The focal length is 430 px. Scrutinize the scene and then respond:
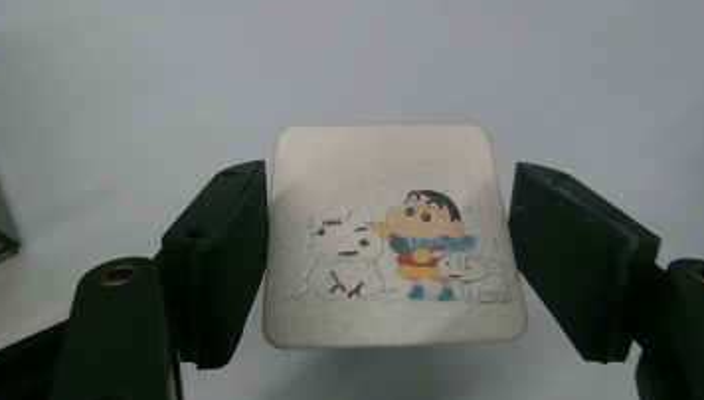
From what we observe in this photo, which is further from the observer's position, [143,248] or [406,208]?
[143,248]

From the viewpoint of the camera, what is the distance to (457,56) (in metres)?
0.203

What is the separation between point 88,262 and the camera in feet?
0.478

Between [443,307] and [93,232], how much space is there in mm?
127

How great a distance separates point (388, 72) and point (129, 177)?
0.384 feet

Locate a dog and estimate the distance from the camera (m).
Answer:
[349, 238], 0.090 m

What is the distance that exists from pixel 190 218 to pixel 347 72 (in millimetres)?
138

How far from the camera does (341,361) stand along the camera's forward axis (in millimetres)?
133

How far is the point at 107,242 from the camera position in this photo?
150mm

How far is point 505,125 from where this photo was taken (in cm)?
18.3

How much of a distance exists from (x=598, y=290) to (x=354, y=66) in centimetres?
15.2

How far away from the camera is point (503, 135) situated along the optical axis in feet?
0.591

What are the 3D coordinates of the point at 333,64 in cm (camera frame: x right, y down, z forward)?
(-0.8, -6.2, 19.6)

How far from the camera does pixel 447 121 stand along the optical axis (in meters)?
0.182

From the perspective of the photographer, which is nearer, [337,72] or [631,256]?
[631,256]

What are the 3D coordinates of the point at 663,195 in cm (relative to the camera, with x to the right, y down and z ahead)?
(12.6, -0.2, 16.9)

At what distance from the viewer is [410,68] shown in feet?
0.649

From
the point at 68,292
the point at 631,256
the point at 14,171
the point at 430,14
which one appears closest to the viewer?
the point at 631,256
